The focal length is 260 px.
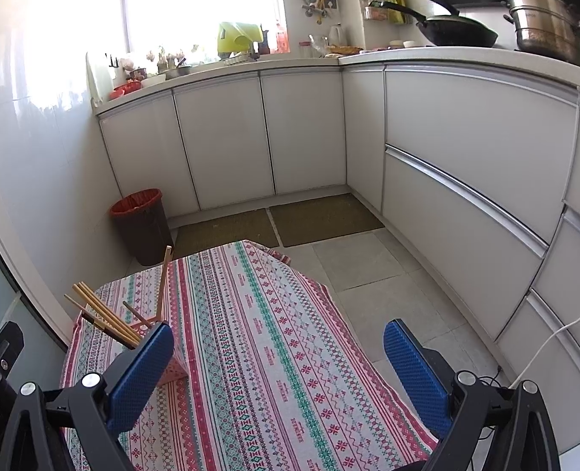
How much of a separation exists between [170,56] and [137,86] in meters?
0.47

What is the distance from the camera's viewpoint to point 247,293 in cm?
55.6

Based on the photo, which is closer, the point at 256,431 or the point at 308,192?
the point at 256,431

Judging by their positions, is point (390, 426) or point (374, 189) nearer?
point (390, 426)

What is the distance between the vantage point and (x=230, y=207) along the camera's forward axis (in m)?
1.39

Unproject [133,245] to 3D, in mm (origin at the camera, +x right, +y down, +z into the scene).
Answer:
(-719, 38, 1055)

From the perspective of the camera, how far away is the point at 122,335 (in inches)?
12.89

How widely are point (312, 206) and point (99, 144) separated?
45.54 inches

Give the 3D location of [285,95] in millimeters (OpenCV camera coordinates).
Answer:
(-15, -666, 1125)

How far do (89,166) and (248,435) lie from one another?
1.14 metres

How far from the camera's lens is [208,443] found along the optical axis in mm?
283

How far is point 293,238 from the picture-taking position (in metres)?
1.19

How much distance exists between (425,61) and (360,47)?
0.96 metres

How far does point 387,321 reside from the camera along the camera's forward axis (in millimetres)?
755

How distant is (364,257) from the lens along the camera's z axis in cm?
103.6

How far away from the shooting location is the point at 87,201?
0.83 m

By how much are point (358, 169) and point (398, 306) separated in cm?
72.8

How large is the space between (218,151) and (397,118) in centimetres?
81.8

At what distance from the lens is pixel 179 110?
3.409 ft

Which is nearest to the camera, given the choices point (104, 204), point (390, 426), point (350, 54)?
point (390, 426)

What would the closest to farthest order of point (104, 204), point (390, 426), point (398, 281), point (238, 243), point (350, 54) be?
1. point (390, 426)
2. point (238, 243)
3. point (398, 281)
4. point (104, 204)
5. point (350, 54)

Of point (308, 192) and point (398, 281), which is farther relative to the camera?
point (308, 192)

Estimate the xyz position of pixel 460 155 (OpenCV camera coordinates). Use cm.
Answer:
(46.5, -22.4, 58.2)
